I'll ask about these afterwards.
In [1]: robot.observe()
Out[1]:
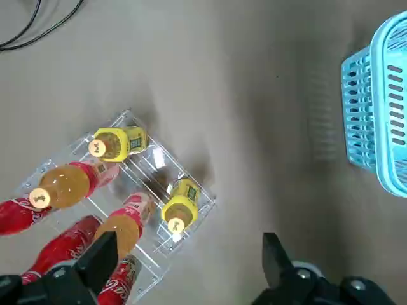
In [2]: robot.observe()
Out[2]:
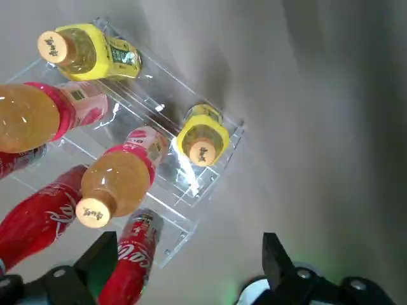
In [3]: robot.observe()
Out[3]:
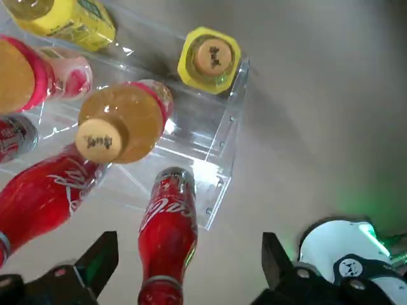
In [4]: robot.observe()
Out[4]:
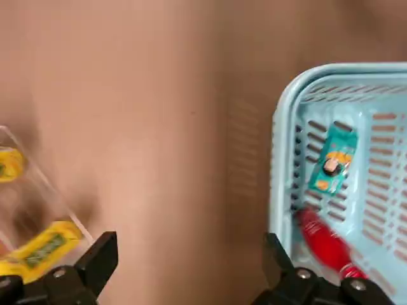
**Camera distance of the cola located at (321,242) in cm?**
About 38.4 cm

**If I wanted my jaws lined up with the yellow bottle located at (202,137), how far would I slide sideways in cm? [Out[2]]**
Right by 0.3 cm

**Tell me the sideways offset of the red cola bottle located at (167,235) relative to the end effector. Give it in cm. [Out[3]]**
Left by 2.1 cm

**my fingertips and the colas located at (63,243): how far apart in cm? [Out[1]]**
About 30.9 cm

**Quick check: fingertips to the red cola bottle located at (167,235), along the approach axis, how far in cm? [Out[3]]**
About 3.2 cm

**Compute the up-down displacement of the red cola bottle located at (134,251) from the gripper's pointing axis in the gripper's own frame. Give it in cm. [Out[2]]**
Down by 7.2 cm

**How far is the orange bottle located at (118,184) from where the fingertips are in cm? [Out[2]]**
About 11.1 cm

